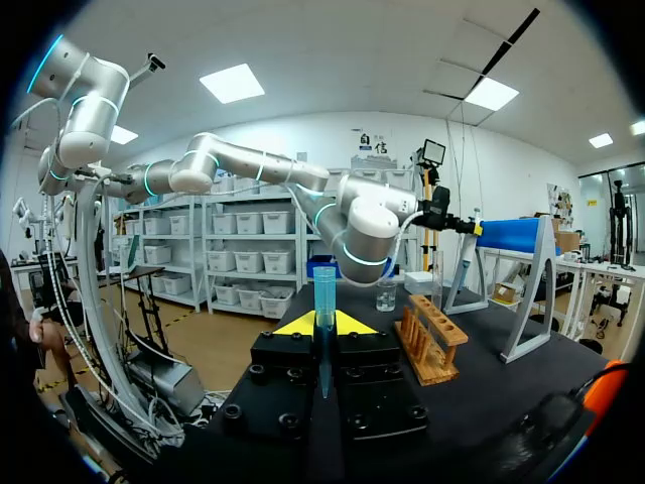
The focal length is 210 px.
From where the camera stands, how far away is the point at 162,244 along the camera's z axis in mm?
2726

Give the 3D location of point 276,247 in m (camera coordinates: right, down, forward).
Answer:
(-0.618, 0.145, 2.570)

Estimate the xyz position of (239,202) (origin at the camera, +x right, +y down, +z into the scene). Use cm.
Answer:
(-107.9, -41.4, 245.1)

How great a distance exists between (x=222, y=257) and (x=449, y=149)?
323.6 centimetres

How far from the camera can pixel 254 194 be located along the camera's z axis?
2155mm

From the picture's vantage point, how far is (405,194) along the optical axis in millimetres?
466

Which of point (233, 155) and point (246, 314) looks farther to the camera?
point (246, 314)

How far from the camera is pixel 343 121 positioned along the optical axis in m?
2.563

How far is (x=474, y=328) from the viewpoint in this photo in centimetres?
40.0

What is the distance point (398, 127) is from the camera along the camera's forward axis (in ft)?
8.205

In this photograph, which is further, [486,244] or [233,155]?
[233,155]

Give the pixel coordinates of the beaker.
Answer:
[386,294]

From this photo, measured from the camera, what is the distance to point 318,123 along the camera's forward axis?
2.592 m

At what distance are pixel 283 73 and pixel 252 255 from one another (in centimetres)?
200.4

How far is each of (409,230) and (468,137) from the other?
1.837 metres

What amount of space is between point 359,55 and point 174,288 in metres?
3.510

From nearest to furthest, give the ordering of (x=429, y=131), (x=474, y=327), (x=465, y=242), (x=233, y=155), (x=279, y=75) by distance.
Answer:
(x=474, y=327) → (x=465, y=242) → (x=233, y=155) → (x=279, y=75) → (x=429, y=131)

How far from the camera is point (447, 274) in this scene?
246.8 cm
